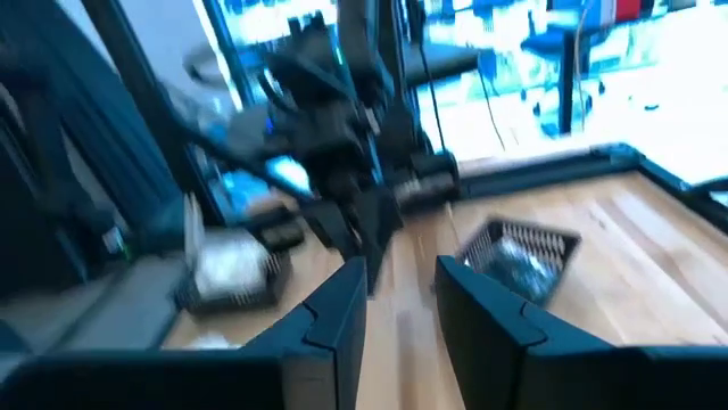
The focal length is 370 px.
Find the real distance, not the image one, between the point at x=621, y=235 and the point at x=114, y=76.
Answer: 3.12 m
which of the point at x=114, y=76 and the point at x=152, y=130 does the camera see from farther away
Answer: the point at x=114, y=76
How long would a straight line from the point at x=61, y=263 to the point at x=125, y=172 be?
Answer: 0.68 m
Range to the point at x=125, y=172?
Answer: 2.53 m
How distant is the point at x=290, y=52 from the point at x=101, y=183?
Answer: 2.72 m
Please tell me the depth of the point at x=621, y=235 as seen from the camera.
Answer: 0.48 m
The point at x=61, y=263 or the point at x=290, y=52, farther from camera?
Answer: the point at x=61, y=263
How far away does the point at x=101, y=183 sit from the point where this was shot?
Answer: 2.41 m
